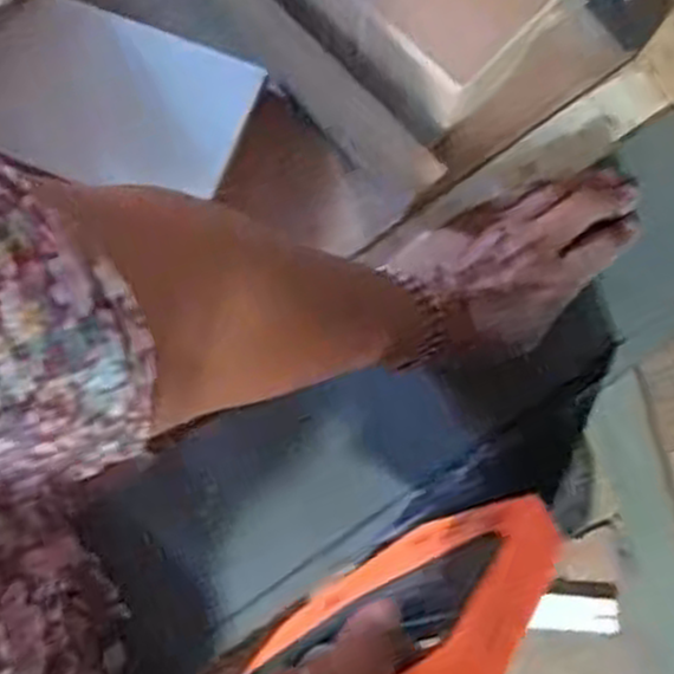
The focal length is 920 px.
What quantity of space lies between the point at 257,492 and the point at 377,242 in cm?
14.6

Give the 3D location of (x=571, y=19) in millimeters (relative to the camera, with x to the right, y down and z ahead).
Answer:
(133, -183, 516)

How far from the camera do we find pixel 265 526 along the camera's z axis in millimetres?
490

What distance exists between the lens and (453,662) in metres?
0.31

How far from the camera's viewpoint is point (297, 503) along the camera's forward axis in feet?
1.61

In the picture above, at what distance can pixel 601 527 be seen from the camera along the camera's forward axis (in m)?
1.28

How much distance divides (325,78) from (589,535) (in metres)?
0.94

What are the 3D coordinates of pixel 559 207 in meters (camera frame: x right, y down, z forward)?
(0.110, -0.067, 0.467)

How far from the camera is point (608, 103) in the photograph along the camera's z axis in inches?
20.25

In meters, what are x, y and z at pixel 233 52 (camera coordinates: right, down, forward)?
(-0.057, -0.155, 0.477)

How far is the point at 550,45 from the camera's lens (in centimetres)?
51.6

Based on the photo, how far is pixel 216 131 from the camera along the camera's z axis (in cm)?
49.3

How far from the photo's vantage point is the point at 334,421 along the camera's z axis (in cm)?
49.1

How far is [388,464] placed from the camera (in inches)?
19.25
